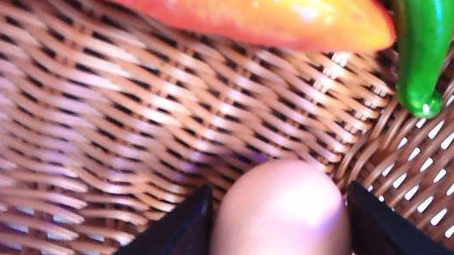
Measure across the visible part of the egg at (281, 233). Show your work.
Real size ≈ 3.7 cm
Opposite edges: (212, 233), (349, 233)
Size in pixels = 349 - 212 = 137 px
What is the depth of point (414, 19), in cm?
10.2
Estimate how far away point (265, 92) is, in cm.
12.6
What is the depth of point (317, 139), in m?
0.139
